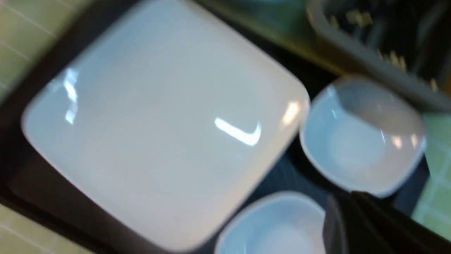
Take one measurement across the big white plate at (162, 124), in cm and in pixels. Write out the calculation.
Physical size ~ 24.9 cm
Opposite edges: (96, 202), (234, 31)
Apparent size = sqrt((234 - 96)**2 + (202 - 31)**2) = 220 px
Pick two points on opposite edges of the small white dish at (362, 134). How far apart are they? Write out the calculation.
Physical size ~ 12.4 cm
Opposite edges: (312, 105), (413, 170)
Apparent size = sqrt((413 - 312)**2 + (170 - 105)**2) = 120 px
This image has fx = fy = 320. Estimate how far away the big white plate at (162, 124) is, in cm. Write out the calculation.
Distance = focal length * physical size / apparent size = 320 * 24.9 / 220 = 36.2 cm
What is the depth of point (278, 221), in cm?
34.1
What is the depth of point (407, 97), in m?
0.332
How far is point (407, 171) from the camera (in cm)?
33.4
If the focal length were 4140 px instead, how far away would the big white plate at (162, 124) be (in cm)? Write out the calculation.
Distance = focal length * physical size / apparent size = 4140 * 24.9 / 220 = 468.6 cm
